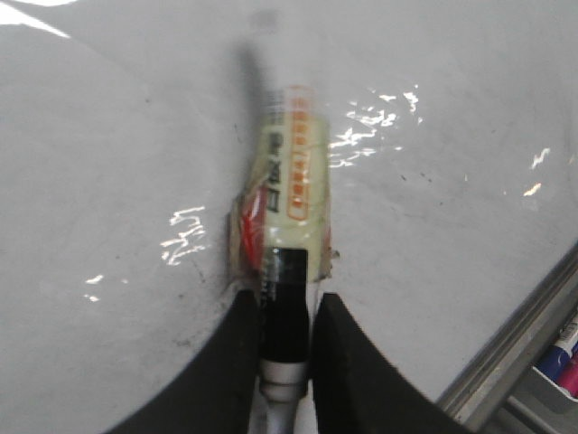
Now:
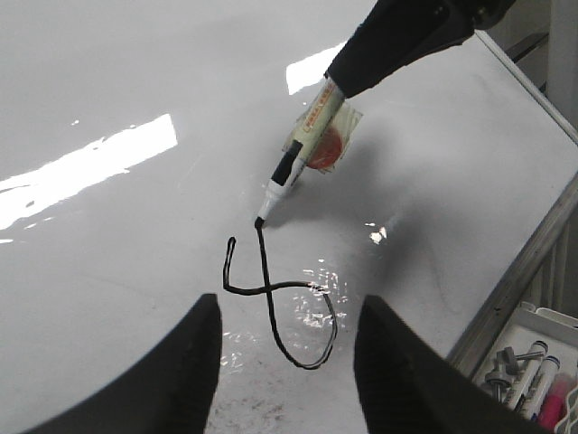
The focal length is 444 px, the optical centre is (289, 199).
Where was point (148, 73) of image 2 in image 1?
out of view
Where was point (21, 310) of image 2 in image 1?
out of view
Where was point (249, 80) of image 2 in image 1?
out of view
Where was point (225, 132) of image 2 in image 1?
out of view
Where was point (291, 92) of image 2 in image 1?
out of view
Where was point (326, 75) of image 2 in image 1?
moved
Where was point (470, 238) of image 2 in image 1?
out of view
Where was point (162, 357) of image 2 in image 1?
on the gripper
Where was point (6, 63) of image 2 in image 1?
out of view
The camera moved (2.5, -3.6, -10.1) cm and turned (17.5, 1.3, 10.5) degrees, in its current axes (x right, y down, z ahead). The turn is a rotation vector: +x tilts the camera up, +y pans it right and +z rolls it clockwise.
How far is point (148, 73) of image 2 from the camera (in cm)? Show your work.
Match in image 1: out of view, so can't triangulate
Depth by eye ~ 29.4 cm
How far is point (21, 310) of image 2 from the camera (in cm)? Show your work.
Match in image 1: out of view, so can't triangulate
Depth by eye ~ 20.0 cm
